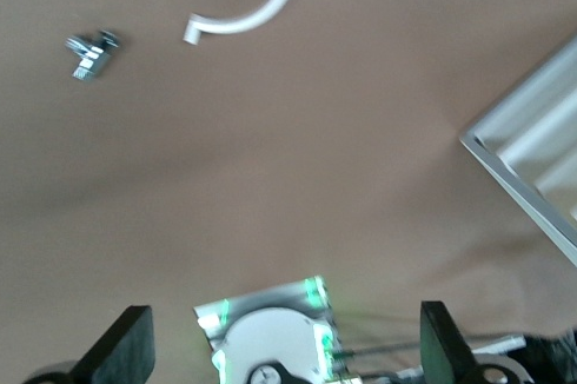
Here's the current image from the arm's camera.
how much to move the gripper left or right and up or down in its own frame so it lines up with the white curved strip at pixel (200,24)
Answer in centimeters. 11.3 centimeters left / 15.7 centimeters up.
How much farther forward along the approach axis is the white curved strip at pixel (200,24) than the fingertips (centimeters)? Around 32.8 centimeters.
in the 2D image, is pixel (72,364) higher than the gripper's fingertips No.
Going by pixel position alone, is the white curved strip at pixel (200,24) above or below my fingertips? Above.
